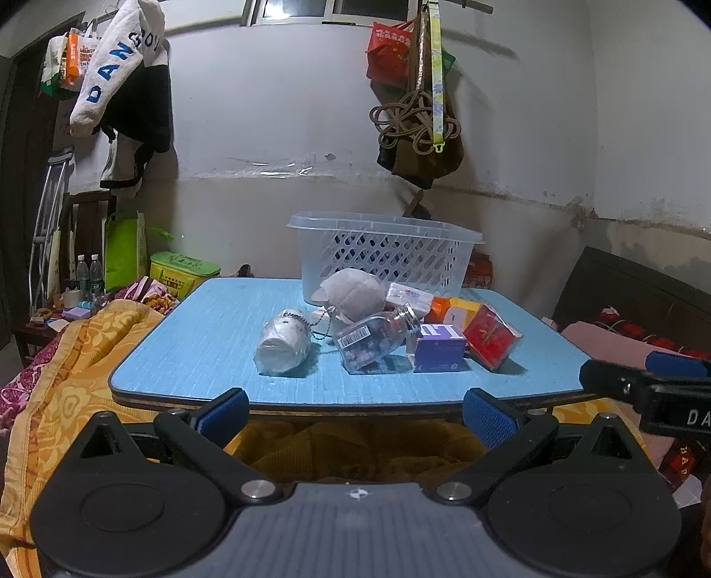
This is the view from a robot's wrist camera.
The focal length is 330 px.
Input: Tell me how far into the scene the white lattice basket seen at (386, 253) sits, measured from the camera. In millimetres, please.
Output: 432 mm from the camera.
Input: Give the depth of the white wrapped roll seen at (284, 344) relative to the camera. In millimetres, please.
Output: Maybe 279 mm.
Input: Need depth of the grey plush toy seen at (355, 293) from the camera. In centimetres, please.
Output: About 32.5 cm from the camera.
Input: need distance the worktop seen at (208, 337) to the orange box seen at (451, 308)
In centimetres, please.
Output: Approximately 28.0 cm.
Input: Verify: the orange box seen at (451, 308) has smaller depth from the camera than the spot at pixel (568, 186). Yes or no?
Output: yes
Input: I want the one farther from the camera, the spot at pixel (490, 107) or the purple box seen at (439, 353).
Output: The spot at pixel (490, 107), it's more distant.
